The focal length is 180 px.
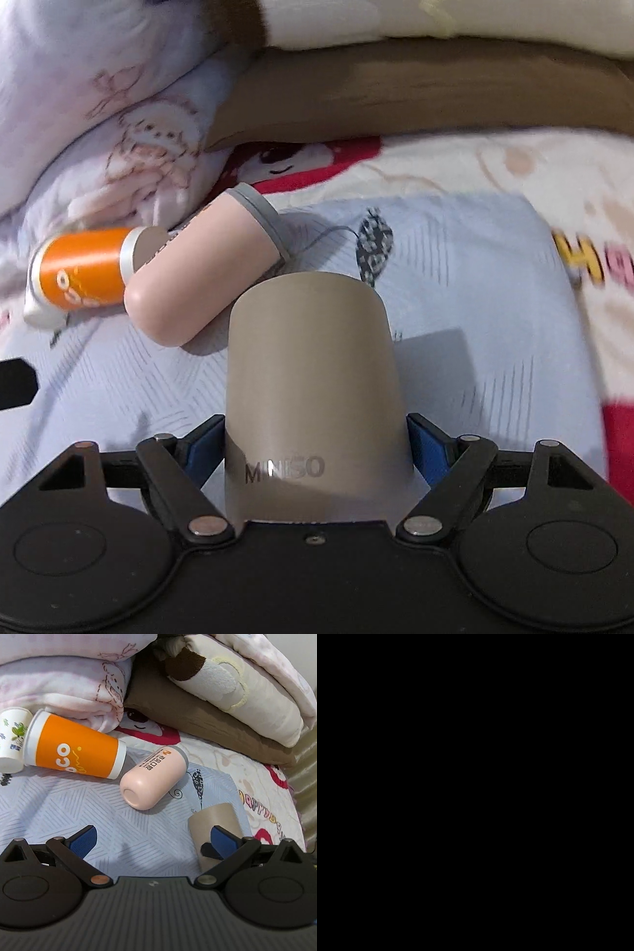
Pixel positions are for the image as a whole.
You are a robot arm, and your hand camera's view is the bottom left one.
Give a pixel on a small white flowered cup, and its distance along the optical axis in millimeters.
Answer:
(10, 741), 170 millimeters

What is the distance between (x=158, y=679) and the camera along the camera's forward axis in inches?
13.90

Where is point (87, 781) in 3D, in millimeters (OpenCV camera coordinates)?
(-105, -16, 256)

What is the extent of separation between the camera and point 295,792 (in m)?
0.871

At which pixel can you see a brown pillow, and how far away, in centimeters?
(198,714), 39.7 centimeters

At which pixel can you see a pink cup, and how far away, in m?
[152, 778], 0.239 m

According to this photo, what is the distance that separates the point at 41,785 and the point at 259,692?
483 millimetres

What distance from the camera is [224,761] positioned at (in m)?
0.465

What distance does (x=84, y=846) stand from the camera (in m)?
0.117

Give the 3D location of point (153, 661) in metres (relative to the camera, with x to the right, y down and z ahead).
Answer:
(-0.010, -0.328, 0.371)

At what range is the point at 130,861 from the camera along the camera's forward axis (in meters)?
0.226

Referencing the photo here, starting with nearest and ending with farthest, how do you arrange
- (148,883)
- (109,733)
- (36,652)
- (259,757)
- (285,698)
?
(148,883), (36,652), (109,733), (285,698), (259,757)

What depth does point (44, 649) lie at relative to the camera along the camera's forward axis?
0.157 meters

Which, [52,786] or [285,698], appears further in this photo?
[285,698]

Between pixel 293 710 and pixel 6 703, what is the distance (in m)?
0.687

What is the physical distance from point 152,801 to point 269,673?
1.463 feet

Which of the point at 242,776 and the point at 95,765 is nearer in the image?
the point at 95,765

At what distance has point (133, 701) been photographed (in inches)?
13.35

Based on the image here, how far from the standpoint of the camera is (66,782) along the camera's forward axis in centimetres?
24.0

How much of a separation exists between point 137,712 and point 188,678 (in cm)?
16.2

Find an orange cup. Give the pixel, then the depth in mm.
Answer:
[74,748], 202 mm
